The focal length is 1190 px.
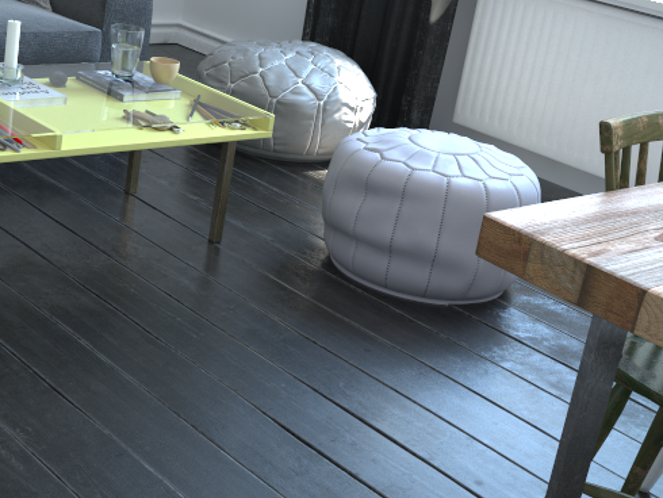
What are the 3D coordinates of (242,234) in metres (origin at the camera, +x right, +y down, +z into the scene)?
(-0.26, -0.04, 3.52)

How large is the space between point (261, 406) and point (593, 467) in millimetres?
706

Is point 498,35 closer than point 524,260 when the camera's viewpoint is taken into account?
No

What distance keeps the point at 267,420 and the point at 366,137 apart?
3.74ft

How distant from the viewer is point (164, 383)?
2577mm

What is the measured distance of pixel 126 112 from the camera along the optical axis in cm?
1112

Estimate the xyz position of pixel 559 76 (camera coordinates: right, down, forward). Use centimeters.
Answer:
(83, -64, 444)

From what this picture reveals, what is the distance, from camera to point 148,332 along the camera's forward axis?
2.81 metres

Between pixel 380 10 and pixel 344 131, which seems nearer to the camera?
pixel 344 131

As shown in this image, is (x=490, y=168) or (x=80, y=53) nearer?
(x=490, y=168)

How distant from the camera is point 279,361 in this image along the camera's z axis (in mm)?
2776

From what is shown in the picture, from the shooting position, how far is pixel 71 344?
8.75 ft

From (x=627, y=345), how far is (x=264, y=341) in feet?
3.41

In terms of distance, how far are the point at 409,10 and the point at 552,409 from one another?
7.62ft

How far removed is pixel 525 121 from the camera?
457 cm

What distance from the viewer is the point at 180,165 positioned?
405cm

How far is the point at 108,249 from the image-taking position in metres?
3.23

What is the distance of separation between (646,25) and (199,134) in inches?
71.3

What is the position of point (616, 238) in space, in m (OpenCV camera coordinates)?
(0.39, -0.02, 1.69)

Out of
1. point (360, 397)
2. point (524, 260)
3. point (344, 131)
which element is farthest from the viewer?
point (344, 131)

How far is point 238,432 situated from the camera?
2.45m

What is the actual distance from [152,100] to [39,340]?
889 centimetres

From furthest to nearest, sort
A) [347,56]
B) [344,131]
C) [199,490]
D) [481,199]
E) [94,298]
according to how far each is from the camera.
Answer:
[347,56]
[344,131]
[481,199]
[94,298]
[199,490]
